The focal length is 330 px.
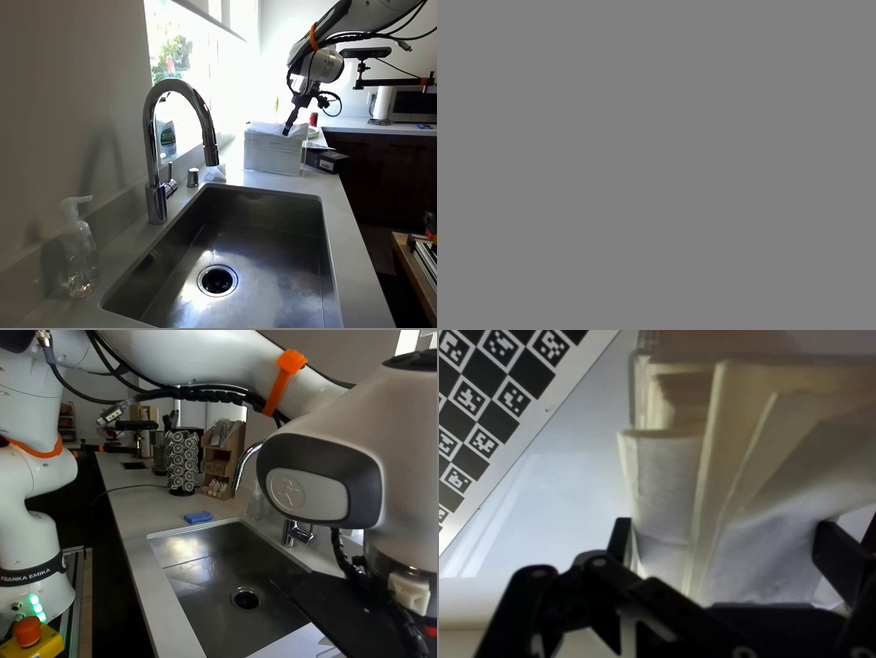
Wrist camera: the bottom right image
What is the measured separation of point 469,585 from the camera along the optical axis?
0.467m

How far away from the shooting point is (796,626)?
0.089 metres

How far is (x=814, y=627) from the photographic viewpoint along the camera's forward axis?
3.47 inches

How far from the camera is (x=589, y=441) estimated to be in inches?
12.49

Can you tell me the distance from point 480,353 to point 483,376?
0.46 inches

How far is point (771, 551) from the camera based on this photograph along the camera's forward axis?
156 millimetres

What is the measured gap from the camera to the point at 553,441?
31.9 cm

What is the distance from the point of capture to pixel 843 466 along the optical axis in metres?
0.131

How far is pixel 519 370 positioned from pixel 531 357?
11 mm

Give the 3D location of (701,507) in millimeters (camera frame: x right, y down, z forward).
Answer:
(18, 6, 140)

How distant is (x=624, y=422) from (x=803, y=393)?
21.0cm

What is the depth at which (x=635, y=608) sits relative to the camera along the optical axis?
0.089m

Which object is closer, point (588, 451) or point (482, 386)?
point (482, 386)

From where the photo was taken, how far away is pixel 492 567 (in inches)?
17.36

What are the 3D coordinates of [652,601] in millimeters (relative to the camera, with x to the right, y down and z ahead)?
(-1, 28, 88)

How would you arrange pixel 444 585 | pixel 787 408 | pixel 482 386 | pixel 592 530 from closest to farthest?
1. pixel 787 408
2. pixel 482 386
3. pixel 592 530
4. pixel 444 585

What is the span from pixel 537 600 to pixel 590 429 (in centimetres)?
23.5

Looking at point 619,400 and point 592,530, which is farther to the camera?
point 592,530

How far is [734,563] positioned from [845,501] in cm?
5.6

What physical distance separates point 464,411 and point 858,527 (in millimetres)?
402

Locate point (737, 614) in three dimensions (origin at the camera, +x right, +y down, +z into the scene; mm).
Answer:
(22, 33, 92)

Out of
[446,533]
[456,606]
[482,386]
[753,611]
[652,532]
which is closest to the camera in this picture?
[753,611]

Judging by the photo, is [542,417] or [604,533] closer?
[542,417]
